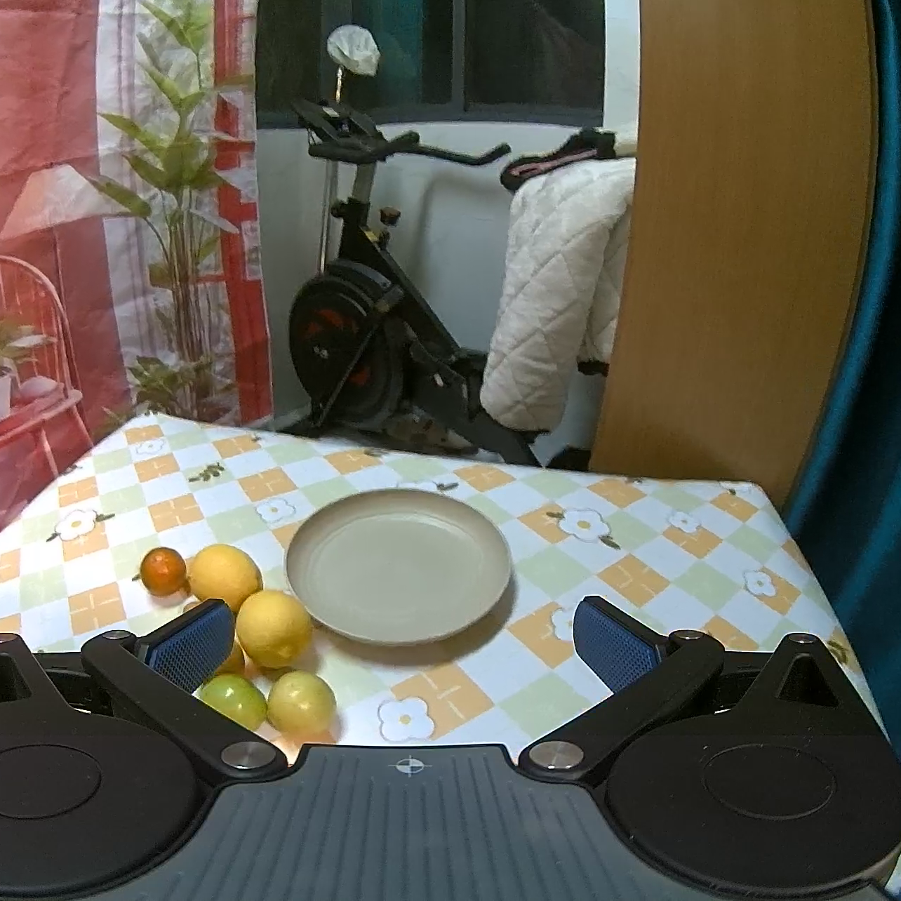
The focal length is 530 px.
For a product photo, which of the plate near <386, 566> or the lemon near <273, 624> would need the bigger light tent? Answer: the plate
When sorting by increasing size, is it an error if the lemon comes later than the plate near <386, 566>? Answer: yes
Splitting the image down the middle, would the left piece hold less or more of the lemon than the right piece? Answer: more
